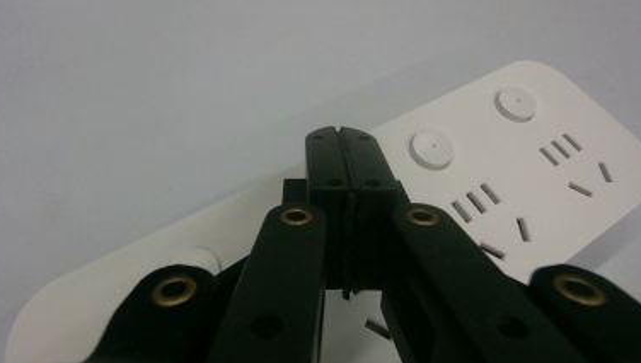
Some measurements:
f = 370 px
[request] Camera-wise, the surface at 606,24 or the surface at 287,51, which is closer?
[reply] surface at 287,51
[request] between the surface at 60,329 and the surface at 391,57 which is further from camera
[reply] surface at 391,57
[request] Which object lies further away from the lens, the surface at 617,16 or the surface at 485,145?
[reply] surface at 617,16
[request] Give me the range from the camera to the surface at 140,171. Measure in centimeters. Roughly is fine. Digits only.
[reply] 15
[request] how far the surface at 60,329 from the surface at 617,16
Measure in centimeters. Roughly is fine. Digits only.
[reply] 32
